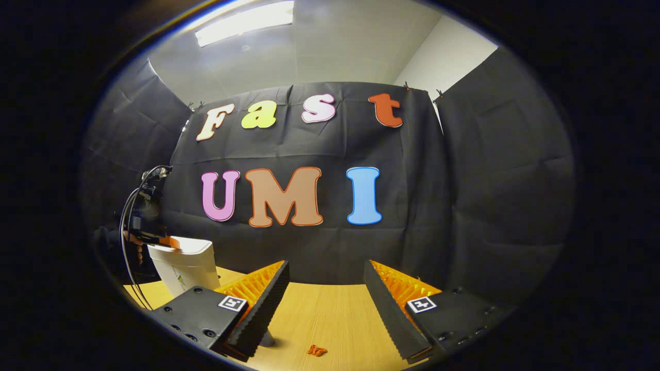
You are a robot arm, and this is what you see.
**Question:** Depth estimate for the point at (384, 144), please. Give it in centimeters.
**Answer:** approximately 77.5 centimeters

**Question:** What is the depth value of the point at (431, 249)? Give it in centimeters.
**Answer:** approximately 70.3 centimeters

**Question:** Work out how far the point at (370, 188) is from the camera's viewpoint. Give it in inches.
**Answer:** approximately 29.6 inches

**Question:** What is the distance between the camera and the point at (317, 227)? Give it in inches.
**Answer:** approximately 29.7 inches

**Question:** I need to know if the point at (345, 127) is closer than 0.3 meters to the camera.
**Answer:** no

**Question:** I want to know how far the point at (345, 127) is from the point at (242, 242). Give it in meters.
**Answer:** approximately 0.846 meters

